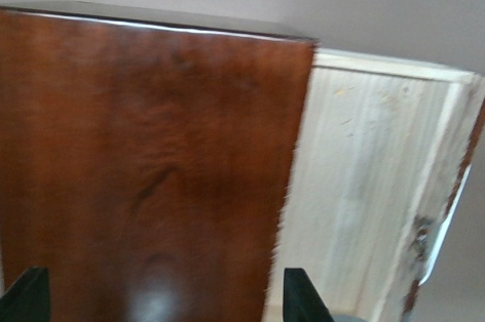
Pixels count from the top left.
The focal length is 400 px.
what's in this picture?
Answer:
A glossy reddish-brown wooden unit with an open, pale wood compartment beside it, and dark gripper tips at the bottom edge.
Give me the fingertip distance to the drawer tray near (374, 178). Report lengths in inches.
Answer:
13.3
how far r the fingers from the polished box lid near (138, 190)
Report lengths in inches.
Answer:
7.2
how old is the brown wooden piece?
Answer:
Can't tell from a photo.
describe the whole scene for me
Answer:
A shiny dark brown wooden surface fills the left side, with a pale, unfinished-looking wood compartment open to its right. The background is plain grey, and two dark gripper tips poke in at the bottom. The image is a bit blurry.
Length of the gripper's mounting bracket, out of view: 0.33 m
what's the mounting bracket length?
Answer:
0.33 m
